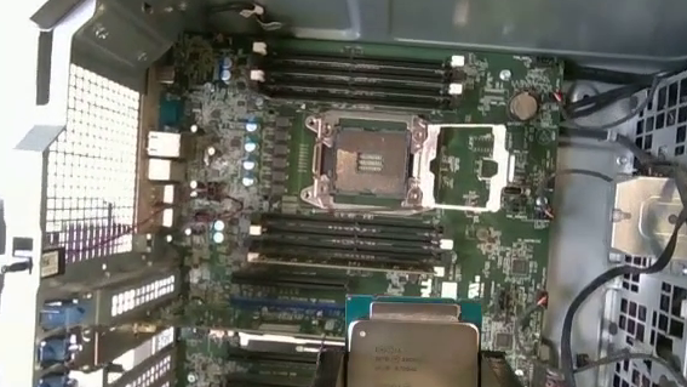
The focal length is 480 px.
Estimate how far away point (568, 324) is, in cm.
37.9
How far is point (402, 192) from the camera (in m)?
0.369
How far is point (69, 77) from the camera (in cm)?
24.1
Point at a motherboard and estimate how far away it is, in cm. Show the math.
Position in the image: (354, 168)
Edge pixels: (180, 219), (547, 230)
Size in pixels = sqrt((547 - 180)**2 + (230 - 219)**2) = 367 px
Real size ~ 28.6 cm
Depth = focal length * real size / size in pixels = 480 * 28.6 / 367 = 37.4 cm
